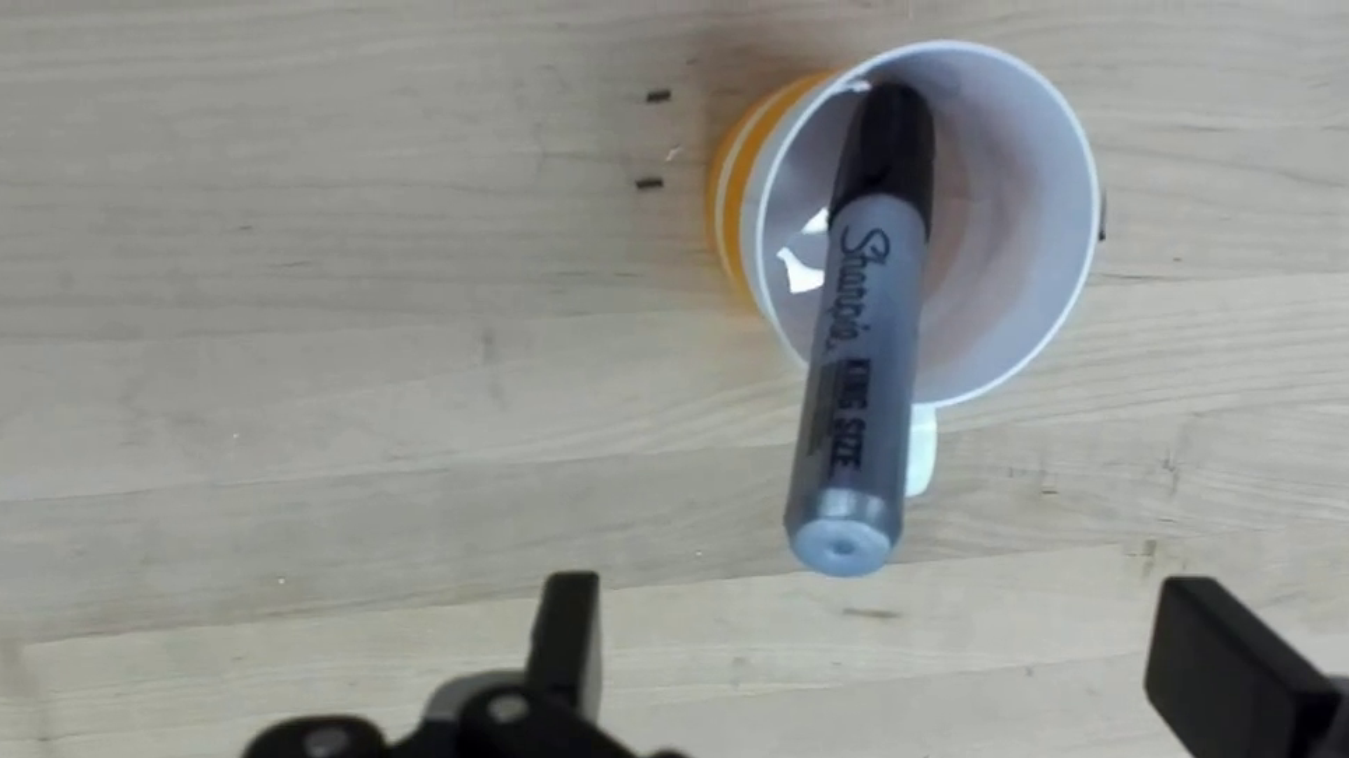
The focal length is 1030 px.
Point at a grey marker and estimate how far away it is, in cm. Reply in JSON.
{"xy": [845, 498], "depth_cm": 17.3}
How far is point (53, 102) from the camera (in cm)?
24.8
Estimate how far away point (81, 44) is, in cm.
24.5
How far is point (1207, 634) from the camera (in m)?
0.145
